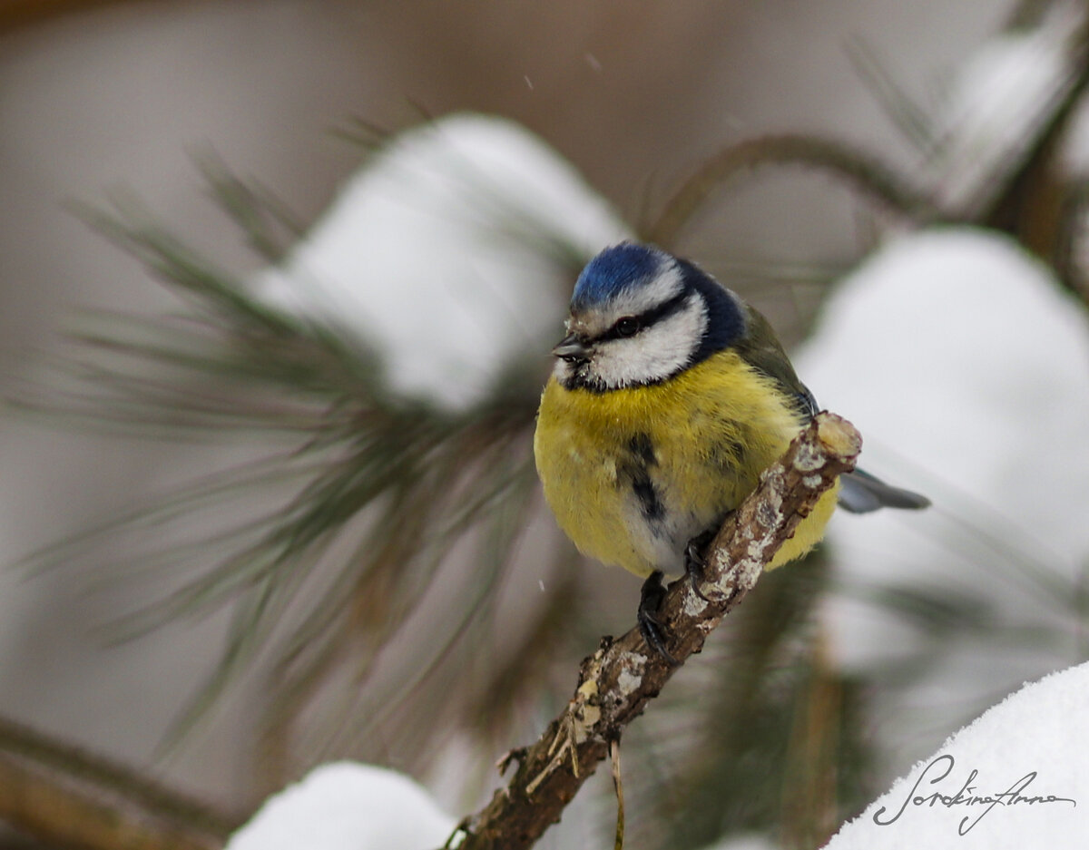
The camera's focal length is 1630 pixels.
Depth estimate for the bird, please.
27.7 cm.
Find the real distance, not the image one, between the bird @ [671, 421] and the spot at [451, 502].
4.8 cm.
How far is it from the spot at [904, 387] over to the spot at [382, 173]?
10.9 cm.
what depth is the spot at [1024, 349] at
28.2 cm.
